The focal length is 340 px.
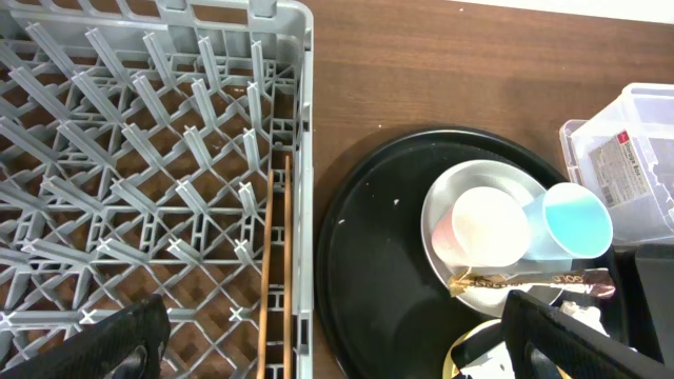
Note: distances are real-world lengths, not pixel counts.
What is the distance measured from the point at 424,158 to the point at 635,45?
1.560 feet

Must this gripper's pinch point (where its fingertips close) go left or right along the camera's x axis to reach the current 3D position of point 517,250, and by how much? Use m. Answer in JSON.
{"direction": "right", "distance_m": 0.168}

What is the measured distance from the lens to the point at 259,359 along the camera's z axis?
1.051ft

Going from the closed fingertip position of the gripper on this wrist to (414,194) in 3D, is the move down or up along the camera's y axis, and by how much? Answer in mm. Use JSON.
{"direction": "up", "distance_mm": 29}

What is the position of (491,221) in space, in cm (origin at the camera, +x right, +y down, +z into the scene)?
(14.7, 3.0, 32.7)

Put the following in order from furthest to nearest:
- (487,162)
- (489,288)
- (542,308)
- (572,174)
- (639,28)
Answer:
(639,28) → (572,174) → (487,162) → (489,288) → (542,308)

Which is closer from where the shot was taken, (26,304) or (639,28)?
(26,304)

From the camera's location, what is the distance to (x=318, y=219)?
39.3 centimetres

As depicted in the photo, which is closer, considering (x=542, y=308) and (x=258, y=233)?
(x=542, y=308)

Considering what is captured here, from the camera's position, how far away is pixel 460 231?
32.0 cm

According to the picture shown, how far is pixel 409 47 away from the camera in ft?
1.67

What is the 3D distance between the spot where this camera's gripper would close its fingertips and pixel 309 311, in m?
0.18

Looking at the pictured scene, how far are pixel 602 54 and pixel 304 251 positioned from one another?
0.62m

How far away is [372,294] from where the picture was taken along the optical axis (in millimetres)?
371

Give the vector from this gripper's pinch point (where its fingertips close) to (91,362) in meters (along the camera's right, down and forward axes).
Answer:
(-0.048, 0.000, -0.029)

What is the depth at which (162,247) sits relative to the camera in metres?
0.35

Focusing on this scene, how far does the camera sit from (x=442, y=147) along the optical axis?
448 millimetres

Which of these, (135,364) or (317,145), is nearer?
(135,364)

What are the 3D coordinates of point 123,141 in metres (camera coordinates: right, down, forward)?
(-0.244, -0.055, 0.387)

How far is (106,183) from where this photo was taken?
36.0cm

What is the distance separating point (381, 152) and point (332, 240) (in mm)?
125

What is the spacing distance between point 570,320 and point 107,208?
398mm

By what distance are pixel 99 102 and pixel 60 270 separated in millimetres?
171

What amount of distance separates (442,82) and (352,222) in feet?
0.84

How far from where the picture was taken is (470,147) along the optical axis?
0.45 meters

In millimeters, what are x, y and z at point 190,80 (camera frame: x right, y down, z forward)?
(-183, -136, 422)

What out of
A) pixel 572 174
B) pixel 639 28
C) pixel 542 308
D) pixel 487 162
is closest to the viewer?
pixel 542 308
